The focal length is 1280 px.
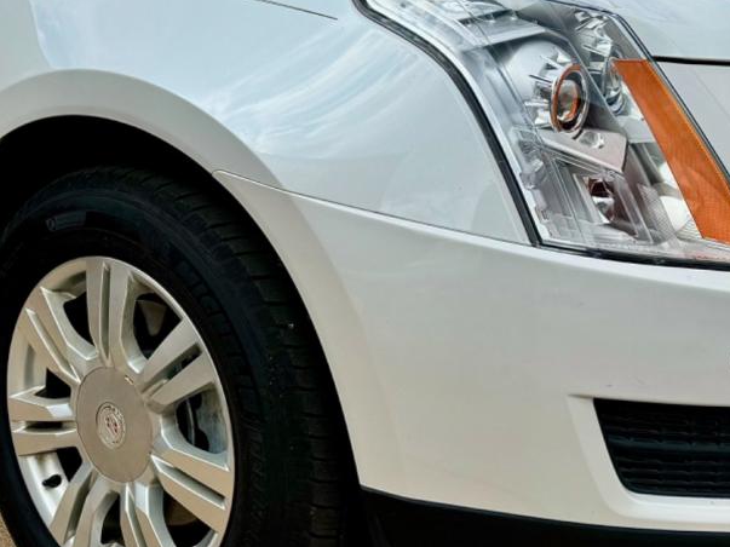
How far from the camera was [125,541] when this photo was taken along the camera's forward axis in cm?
205

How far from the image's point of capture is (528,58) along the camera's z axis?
169cm

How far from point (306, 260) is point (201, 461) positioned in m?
0.38

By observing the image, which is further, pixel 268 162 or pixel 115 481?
pixel 115 481

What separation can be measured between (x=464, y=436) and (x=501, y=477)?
0.07m

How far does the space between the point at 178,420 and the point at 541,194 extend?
27.6 inches

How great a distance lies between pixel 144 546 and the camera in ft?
6.63

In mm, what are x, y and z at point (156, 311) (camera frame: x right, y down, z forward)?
(-324, 59, 1978)

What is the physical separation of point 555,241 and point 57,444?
3.17ft

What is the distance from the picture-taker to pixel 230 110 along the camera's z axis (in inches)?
69.3

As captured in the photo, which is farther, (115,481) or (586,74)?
(115,481)

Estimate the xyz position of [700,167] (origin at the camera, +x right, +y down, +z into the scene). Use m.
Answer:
(0.43, -0.14, 1.68)

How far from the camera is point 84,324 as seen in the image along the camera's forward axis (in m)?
2.08

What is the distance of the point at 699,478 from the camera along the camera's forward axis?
5.61ft

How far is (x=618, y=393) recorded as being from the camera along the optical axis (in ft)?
5.37

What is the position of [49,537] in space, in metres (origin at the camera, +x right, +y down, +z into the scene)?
(-0.54, 0.45, 2.18)

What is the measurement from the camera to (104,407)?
2035 mm

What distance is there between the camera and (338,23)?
5.74ft

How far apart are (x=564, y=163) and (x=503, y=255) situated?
145 millimetres

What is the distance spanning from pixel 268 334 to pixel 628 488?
509 mm
